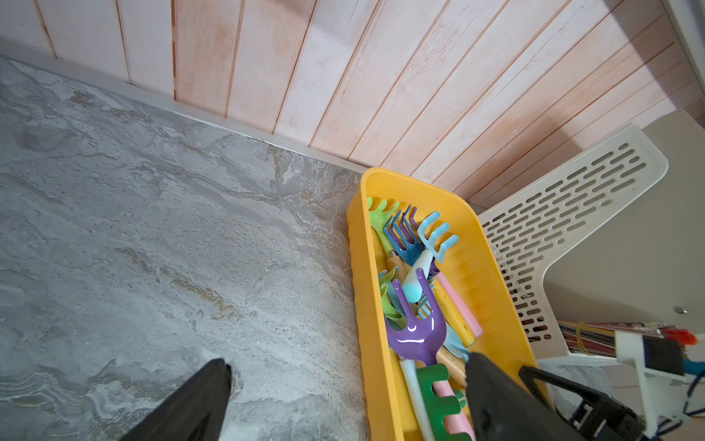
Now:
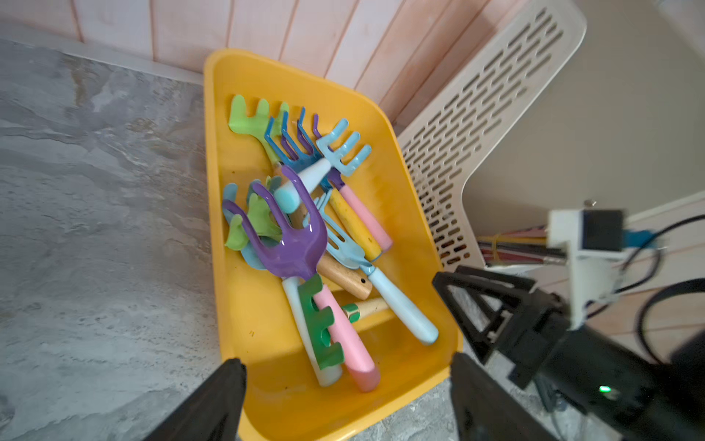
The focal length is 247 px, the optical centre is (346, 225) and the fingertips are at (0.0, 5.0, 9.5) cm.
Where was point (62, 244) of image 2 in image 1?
[267, 273]
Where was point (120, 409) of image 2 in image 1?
[294, 402]
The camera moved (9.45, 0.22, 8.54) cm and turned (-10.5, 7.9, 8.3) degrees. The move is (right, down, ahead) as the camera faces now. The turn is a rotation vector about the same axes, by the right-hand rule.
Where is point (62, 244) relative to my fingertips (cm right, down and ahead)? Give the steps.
In image 1: (267, 273)
Lens distortion: small
Without the rotation = (267, 273) rotated by (10.5, -7.9, -8.3) degrees = (235, 242)
Parallax in x = 235 − 62 = 173 px
Pixels from centre = 235 − 346 = -111 px
Depth = (focal length × move right − pixels from centre × move ahead) / parallax = (247 × 9.45 − (-111) × 8.54) / 173 = (2334.15 − (-947.94)) / 173 = 3282.09 / 173 = 19.0 cm
Right of the camera = (x − centre x) × depth / focal length = (62 − 346) × 19.0 / 247 = -21.8 cm
Down from the camera = (y − centre y) × depth / focal length = (244 − 225) × 19.0 / 247 = 1.5 cm
Offset = (right, down, depth) − fingertips = (-21.8, 1.5, 19.0) − (0.0, 5.0, 9.5) = (-21.8, -3.5, 9.5) cm
If I closed now, would that point be between the fingertips? no
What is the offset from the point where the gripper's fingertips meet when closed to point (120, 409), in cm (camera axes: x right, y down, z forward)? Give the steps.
In image 1: (294, 402)
Lens distortion: small
Without the rotation = (294, 402) rotated by (10.5, -7.9, -8.3) degrees = (286, 352)
Parallax in x = 286 − 120 = 166 px
Pixels from centre = 286 − 346 = -60 px
Depth = (focal length × move right − pixels from centre × move ahead) / parallax = (247 × 9.45 − (-60) × 8.54) / 166 = (2334.15 − (-512.4)) / 166 = 2846.55 / 166 = 17.1 cm
Right of the camera ≈ -15.7 cm
Down from the camera ≈ 12.0 cm
Offset = (right, down, depth) − fingertips = (-15.7, 12.0, 17.1) − (0.0, 5.0, 9.5) = (-15.7, 7.0, 7.6) cm
If I closed now, would that point be between the fingertips? no
